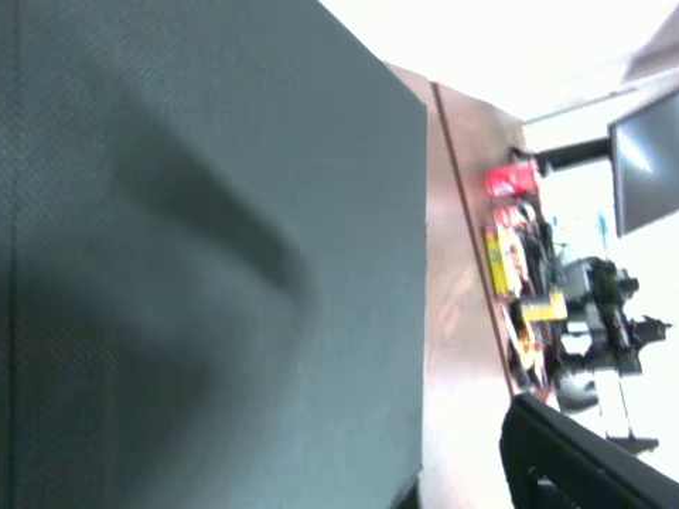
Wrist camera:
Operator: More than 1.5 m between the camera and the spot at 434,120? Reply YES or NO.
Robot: NO.
